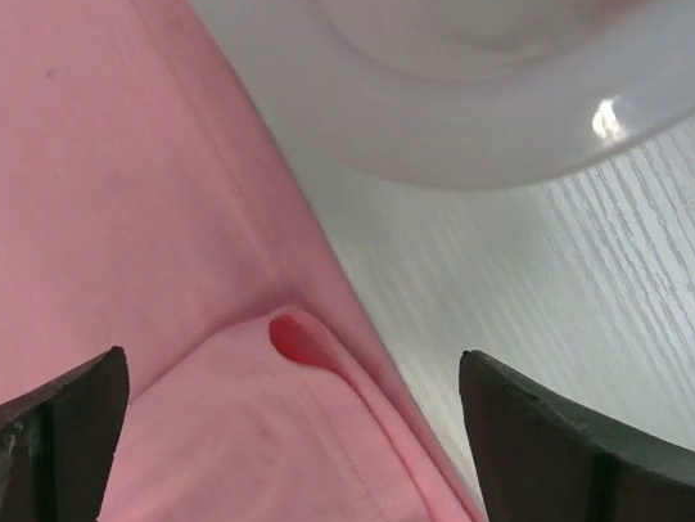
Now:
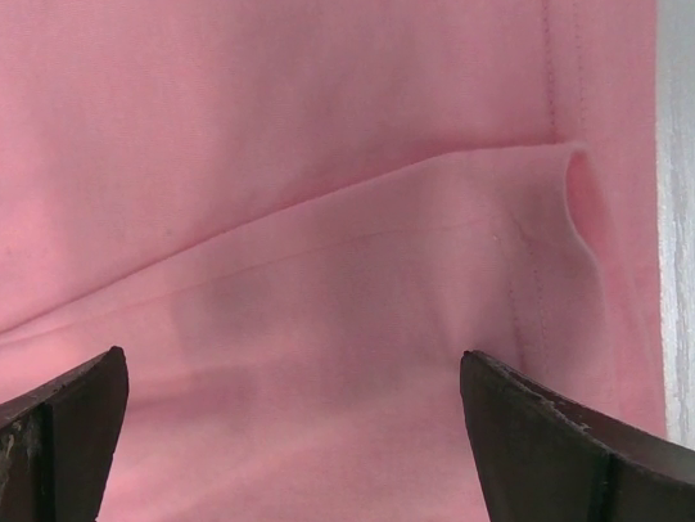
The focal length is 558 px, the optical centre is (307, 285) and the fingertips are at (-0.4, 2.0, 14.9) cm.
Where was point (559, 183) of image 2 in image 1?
[299, 324]
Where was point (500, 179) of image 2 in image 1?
[264, 330]
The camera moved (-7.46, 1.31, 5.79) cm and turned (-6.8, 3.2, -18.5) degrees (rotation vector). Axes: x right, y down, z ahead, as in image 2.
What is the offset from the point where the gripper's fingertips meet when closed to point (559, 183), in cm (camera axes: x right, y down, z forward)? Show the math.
Same point in image 1: (299, 324)
Lens distortion: small
Without the rotation = (299, 324) rotated by (6.8, -3.2, 18.5) degrees = (267, 249)
Disparity in x = 267 - 559 = -292 px
Pixels from centre = 267 - 307 = -40 px
Depth = (focal length * move right - pixels from centre * move ahead) / disparity = (558 * (-7.46) - (-40) * 5.79) / (-292) = (-4162.68 - (-231.6)) / (-292) = -3931.08 / (-292) = 13.5 cm
Right of the camera = (x - centre x) * depth / focal length = (559 - 307) * 13.5 / 558 = 6.1 cm
Down from the camera = (y - centre y) * depth / focal length = (183 - 285) * 13.5 / 558 = -2.5 cm
Offset = (right, down, depth) - fingertips = (6.1, -2.5, 13.5) - (-0.4, 2.0, 14.9) = (6.5, -4.5, -1.4) cm
Would closing now pinch that exact spot? no
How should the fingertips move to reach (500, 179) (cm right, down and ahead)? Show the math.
Same point in image 1: (264, 330)
Lens distortion: small
Without the rotation = (264, 330) rotated by (6.8, -3.2, 18.5) degrees = (232, 244)
Disparity in x = 232 - 500 = -268 px
Pixels from centre = 232 - 307 = -75 px
Depth = (focal length * move right - pixels from centre * move ahead) / disparity = (558 * (-7.46) - (-75) * 5.79) / (-268) = (-4162.68 - (-434.25)) / (-268) = -3728.43 / (-268) = 13.9 cm
Right of the camera = (x - centre x) * depth / focal length = (500 - 307) * 13.9 / 558 = 4.8 cm
Down from the camera = (y - centre y) * depth / focal length = (179 - 285) * 13.9 / 558 = -2.6 cm
Offset = (right, down, depth) - fingertips = (4.8, -2.6, 13.9) - (-0.4, 2.0, 14.9) = (5.2, -4.6, -1.0) cm
Would closing now pinch that exact spot? no
